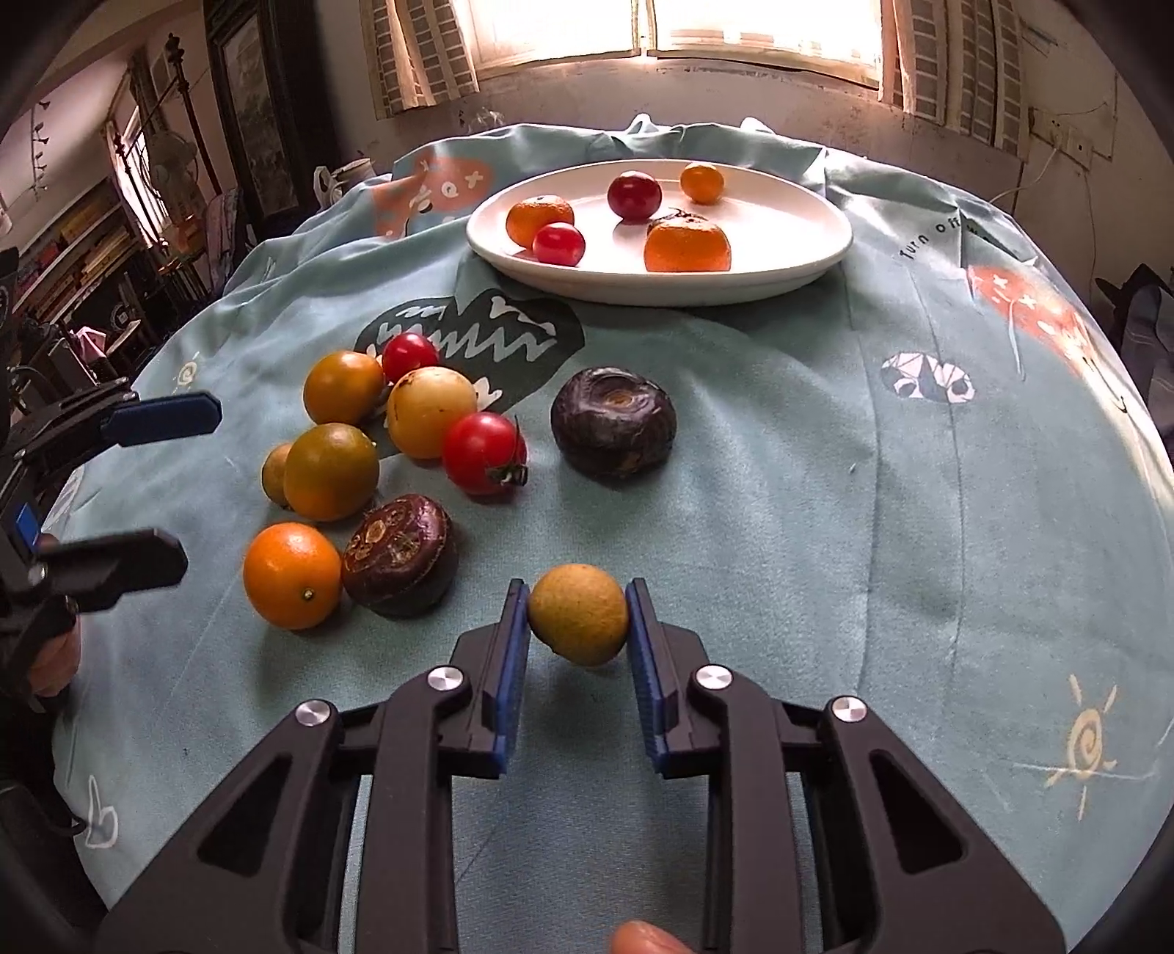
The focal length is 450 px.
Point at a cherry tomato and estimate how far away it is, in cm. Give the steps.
Location: (483, 455)
Edges: (444, 467), (524, 441)
Size in pixels = sqrt((524 - 444)**2 + (467 - 441)**2) = 84 px
Actual size ~ 3.0 cm
Depth = focal length * actual size / size in pixels = 450 * 3.0 / 84 = 16.1 cm
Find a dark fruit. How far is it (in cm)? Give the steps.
Location: (613, 422)
Edges: (551, 422), (676, 422)
Size in pixels = 676 - 551 = 125 px
Actual size ~ 4.4 cm
Depth = focal length * actual size / size in pixels = 450 * 4.4 / 125 = 15.8 cm
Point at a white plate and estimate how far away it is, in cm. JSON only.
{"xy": [784, 233], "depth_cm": 26.3}
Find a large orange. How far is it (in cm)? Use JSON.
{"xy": [291, 571], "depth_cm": 11.9}
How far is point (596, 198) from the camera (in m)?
0.328
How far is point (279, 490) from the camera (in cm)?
16.4
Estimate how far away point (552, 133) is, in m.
0.360
